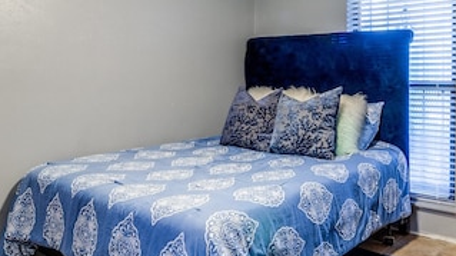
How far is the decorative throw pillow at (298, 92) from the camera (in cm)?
335.4
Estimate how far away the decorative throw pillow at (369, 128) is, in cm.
314.8
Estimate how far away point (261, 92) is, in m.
3.503
